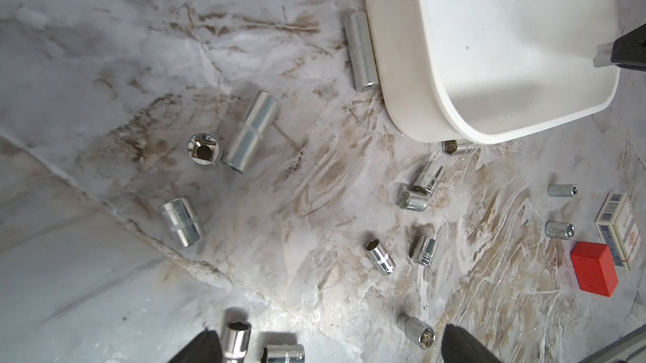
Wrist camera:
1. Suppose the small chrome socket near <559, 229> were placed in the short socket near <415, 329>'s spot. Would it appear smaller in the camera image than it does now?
no
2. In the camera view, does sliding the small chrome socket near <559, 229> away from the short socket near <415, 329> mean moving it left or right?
right
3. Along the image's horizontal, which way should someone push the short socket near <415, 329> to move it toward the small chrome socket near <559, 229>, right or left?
right
